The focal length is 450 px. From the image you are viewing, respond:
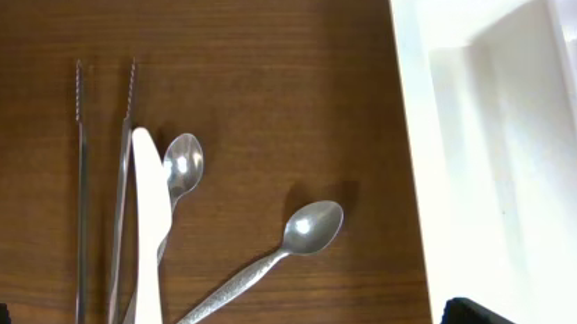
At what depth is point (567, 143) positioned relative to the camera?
0.900ft

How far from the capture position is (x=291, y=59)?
327 millimetres

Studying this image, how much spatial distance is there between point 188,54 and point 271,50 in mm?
61

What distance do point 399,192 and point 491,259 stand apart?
0.07 m

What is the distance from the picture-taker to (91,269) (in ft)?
0.93

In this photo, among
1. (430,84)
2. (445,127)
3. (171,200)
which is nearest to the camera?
(430,84)

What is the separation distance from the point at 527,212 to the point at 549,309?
0.06 m

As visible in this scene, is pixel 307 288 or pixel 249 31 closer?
pixel 307 288

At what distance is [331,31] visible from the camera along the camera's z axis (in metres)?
0.33

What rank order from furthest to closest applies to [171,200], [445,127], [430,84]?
[445,127], [171,200], [430,84]

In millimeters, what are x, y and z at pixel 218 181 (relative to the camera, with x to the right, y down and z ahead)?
(-48, 13, 302)

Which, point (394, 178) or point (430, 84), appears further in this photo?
point (394, 178)

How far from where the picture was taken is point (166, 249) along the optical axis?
0.29m

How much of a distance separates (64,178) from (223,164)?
111mm

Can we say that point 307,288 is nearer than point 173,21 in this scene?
Yes

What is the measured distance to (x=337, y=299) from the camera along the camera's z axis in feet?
0.95

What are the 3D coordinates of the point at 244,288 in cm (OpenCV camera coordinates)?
(-2.9, 8.1, 28.6)

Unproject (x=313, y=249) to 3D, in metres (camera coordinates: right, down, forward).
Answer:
(0.015, 0.055, 0.289)

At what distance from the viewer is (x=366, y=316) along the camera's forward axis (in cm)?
28.7

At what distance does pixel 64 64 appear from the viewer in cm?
31.7

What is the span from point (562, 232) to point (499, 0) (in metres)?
0.14

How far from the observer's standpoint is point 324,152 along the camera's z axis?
311 millimetres

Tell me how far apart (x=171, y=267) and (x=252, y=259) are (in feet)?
0.17
